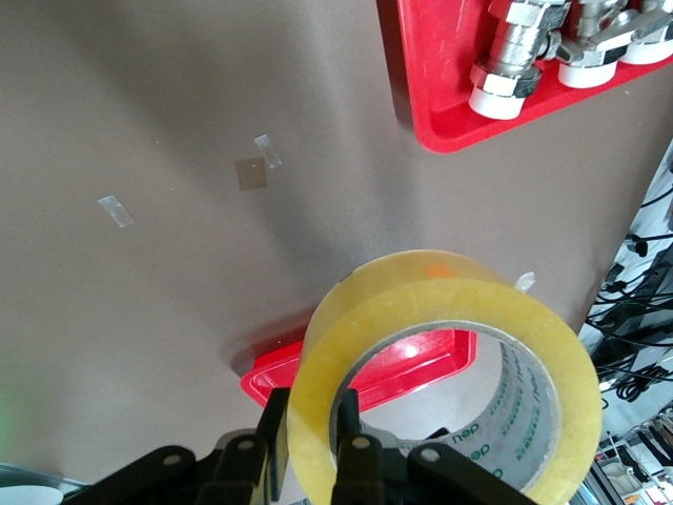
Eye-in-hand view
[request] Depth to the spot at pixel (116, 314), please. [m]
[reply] 0.411 meters
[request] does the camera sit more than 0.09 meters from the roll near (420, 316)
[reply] yes
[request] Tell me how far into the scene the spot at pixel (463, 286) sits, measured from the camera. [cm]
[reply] 12.5 centimeters
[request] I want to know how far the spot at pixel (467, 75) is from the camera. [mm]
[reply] 333 millimeters
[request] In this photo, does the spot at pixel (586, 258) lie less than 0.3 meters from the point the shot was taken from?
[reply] no
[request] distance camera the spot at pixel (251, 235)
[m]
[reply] 0.399 meters
